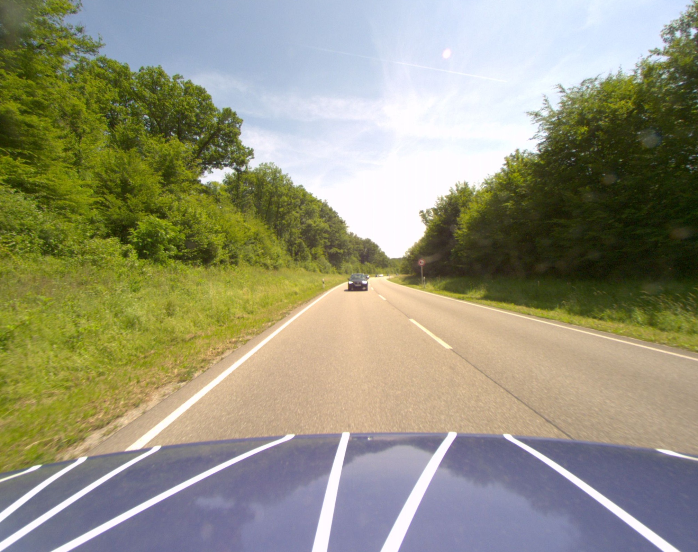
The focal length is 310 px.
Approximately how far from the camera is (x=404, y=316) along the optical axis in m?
11.8

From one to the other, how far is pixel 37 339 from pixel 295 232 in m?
60.3

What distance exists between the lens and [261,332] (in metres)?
9.16

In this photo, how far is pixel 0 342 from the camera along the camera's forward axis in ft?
17.3

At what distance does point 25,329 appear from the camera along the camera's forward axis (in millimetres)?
5874

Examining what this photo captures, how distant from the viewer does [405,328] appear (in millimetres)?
9418

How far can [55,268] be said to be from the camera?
9876mm

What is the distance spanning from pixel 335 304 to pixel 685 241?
14481 mm

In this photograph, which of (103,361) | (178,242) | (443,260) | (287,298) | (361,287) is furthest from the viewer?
(443,260)

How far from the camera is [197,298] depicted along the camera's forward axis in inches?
534

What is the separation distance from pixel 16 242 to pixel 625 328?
18352 mm

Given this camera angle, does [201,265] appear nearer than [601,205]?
No

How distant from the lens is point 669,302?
10.5 metres

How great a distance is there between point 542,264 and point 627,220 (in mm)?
9187

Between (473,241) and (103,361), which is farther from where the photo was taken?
(473,241)

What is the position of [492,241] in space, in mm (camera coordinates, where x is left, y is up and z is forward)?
(-13202, 3137, 29045)

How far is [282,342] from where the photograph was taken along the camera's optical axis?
773 cm

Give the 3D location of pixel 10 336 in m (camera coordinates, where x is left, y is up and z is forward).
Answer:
(5.97, -1.07, 5.50)

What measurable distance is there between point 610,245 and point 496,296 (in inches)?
220

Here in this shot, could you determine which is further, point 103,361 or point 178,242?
point 178,242

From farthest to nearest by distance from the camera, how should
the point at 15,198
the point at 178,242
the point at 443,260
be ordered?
the point at 443,260 > the point at 178,242 > the point at 15,198

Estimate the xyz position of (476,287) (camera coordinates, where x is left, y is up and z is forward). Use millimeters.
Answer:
(-10203, -899, 25428)

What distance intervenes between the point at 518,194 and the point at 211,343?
80.0 ft
